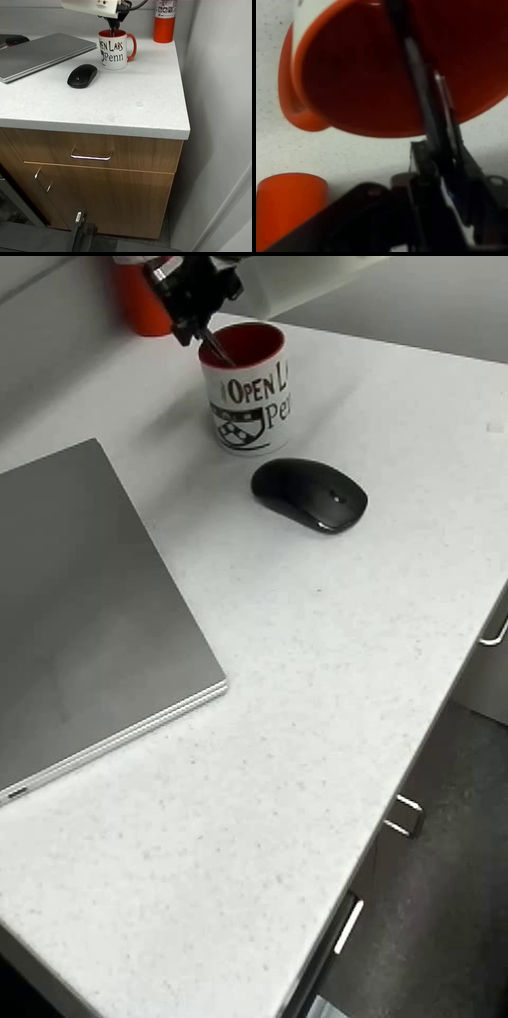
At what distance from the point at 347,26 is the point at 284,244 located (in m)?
0.103

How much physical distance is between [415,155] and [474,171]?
0.093ft

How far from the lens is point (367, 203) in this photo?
11.4cm

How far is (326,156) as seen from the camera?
0.360 m

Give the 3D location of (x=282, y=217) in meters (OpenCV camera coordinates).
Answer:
(-0.104, 0.095, 0.362)

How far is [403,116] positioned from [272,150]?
0.717ft

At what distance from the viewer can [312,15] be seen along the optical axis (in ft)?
0.325

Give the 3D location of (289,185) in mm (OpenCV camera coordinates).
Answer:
(-101, 66, 378)

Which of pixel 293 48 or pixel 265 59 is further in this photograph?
pixel 265 59

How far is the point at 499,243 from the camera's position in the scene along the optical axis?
0.106 meters

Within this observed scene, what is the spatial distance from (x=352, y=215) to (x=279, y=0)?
145 millimetres

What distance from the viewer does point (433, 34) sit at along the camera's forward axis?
0.165m

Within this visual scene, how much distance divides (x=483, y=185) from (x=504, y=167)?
323 mm

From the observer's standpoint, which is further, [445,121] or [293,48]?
[445,121]

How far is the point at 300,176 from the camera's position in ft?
1.266

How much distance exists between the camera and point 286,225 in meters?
0.357

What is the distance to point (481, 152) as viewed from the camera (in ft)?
1.288

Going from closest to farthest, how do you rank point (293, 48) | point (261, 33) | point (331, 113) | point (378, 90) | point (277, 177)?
point (293, 48), point (331, 113), point (378, 90), point (261, 33), point (277, 177)

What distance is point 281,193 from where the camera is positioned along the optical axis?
0.375 m

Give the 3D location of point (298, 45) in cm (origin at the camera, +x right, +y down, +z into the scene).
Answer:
(-2.5, -2.4, 10.4)

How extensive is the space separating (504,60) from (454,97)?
0.030m

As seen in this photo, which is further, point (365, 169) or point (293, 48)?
point (365, 169)

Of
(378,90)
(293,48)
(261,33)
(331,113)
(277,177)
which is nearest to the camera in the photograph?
(293,48)
